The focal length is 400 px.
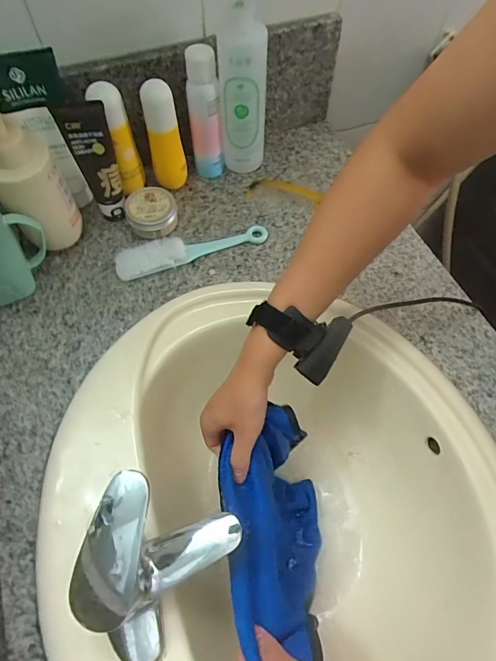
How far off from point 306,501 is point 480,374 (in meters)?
0.26

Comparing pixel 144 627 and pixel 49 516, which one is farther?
pixel 49 516

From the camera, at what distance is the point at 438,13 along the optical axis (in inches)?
24.20

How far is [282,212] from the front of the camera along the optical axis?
1.915ft

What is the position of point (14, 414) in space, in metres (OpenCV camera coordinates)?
(-0.256, 0.092, 0.439)

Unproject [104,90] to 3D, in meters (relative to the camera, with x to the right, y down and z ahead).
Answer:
(-0.163, -0.273, 0.457)

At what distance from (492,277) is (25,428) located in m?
1.02

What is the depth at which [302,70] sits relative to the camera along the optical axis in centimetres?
59.6

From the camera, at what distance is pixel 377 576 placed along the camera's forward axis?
18.66 inches

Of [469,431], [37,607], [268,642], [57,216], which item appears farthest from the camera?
[57,216]

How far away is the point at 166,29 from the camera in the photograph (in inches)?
26.21

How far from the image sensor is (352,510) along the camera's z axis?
0.52 metres

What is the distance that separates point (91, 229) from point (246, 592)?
0.48 metres

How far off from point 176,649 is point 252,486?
0.474ft

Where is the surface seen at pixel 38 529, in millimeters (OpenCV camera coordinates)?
(-202, 192, 388)

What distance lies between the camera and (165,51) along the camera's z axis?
1.628 feet

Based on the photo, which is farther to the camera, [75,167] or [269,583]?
[75,167]

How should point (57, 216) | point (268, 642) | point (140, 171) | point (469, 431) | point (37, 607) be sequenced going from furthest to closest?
point (140, 171) > point (57, 216) > point (469, 431) > point (37, 607) > point (268, 642)

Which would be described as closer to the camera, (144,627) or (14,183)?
(144,627)

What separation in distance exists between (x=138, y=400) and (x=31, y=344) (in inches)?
6.34

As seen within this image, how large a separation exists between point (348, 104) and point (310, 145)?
0.10m

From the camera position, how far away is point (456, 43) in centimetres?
25.4

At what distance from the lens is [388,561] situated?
0.48m
